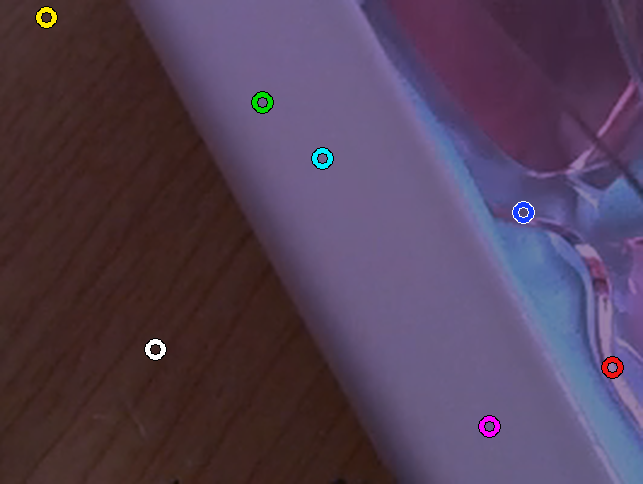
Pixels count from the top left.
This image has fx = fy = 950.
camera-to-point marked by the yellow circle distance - 136 millimetres.
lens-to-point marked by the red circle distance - 154 millimetres.
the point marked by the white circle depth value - 135 millimetres.
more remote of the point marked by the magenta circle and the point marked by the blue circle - The point marked by the blue circle.
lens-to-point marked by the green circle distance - 74 millimetres.
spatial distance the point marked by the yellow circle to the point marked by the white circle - 51 millimetres.
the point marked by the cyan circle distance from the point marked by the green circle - 6 millimetres.
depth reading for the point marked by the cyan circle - 73 millimetres.
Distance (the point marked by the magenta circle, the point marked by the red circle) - 87 millimetres.
